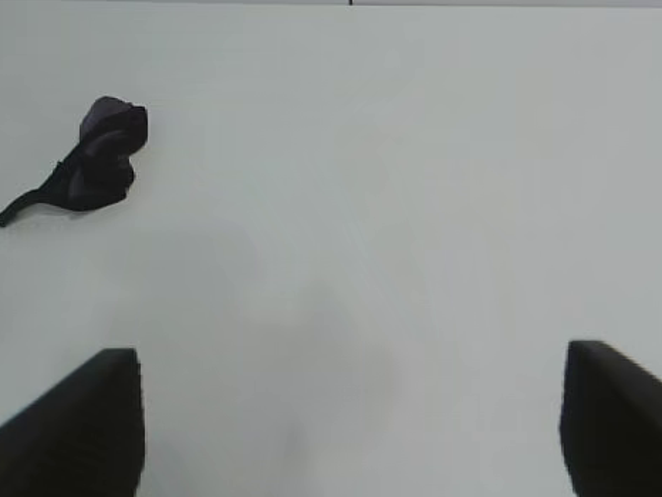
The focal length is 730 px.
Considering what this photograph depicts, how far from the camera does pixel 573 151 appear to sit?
1.768ft

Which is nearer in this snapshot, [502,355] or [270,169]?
[502,355]

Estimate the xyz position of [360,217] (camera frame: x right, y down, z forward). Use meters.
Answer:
(0.020, -0.021, 0.504)

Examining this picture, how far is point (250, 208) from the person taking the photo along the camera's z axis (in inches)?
20.35

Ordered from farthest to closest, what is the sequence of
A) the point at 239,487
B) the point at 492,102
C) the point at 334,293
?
the point at 492,102 > the point at 334,293 > the point at 239,487

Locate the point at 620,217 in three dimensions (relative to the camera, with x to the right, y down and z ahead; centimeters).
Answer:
(19.5, -2.1, 49.1)

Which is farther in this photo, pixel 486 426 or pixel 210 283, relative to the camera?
pixel 210 283

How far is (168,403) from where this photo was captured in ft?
1.37

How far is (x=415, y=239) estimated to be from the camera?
0.49 m

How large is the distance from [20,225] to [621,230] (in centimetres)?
41.5

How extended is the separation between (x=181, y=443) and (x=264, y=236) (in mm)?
153

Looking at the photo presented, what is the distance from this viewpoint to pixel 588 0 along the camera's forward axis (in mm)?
649

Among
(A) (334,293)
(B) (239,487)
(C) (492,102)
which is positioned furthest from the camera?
(C) (492,102)

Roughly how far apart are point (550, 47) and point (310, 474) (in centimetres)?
43.7

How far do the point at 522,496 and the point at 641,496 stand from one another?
29.2 cm

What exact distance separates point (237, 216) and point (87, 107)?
7.86 inches

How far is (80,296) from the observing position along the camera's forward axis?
474 millimetres

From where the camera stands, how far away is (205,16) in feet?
2.33

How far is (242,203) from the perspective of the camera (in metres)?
0.52

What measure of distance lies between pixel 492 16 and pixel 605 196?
0.835 feet

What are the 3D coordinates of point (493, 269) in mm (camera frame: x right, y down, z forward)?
(104, 13, 468)

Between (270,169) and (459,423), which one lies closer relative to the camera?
(459,423)

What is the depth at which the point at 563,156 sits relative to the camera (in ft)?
1.76
